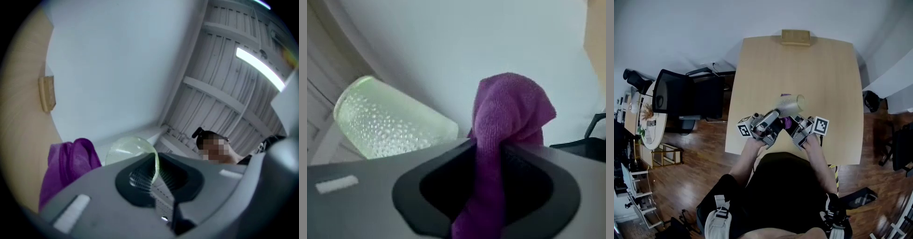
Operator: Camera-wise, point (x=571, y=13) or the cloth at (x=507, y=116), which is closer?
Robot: The cloth at (x=507, y=116).
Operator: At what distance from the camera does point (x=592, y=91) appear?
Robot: 759 mm.
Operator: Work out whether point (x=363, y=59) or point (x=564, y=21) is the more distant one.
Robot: Point (x=363, y=59).
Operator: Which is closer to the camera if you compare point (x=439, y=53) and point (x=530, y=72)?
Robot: Point (x=530, y=72).
